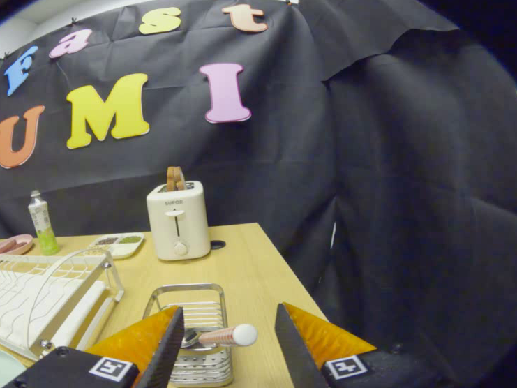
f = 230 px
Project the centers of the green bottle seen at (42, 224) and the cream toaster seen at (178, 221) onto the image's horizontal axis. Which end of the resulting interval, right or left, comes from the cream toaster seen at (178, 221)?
Right.
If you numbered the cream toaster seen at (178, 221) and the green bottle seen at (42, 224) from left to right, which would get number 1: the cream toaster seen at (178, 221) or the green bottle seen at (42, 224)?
The green bottle.
